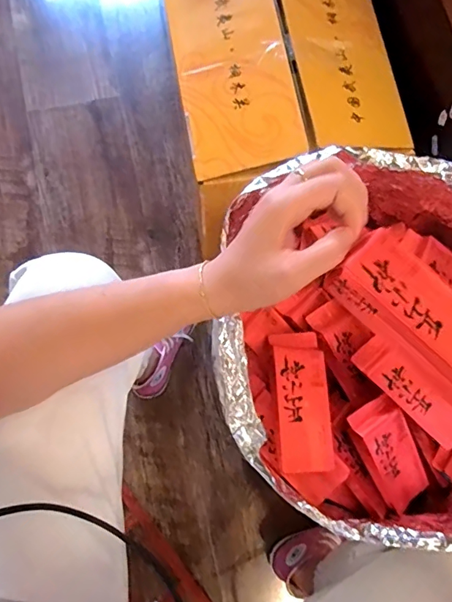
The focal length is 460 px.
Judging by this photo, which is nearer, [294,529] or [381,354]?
[381,354]

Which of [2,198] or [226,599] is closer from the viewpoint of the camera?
[226,599]

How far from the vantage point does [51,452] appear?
40.3cm

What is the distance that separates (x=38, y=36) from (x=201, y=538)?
108.0cm

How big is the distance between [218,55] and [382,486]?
58.5 cm

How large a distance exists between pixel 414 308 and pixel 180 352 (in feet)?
1.905

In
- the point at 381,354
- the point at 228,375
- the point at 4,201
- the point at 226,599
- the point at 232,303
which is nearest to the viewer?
the point at 232,303

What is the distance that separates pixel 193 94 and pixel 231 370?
418 mm

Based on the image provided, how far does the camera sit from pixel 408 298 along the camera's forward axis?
298mm

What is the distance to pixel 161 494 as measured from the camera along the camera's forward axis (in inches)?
32.08

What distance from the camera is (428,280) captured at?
31.3cm

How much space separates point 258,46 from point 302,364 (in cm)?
44.2

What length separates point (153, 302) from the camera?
0.335m

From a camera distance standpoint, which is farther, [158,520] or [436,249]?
[158,520]

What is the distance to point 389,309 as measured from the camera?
291mm

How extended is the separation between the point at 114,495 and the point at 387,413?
28.8 centimetres

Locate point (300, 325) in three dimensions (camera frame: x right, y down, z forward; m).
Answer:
(0.082, 0.027, 0.510)

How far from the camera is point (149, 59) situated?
1012mm

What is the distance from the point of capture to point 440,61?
59.6cm

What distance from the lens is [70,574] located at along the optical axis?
1.438 feet

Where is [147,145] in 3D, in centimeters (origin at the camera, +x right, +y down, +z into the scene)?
(-16.4, -32.4, 96.0)

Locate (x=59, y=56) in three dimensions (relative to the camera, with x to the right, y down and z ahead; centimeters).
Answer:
(-36.3, -53.4, 100.8)

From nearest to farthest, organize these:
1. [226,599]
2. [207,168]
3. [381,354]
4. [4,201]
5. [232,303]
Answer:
1. [232,303]
2. [381,354]
3. [207,168]
4. [226,599]
5. [4,201]
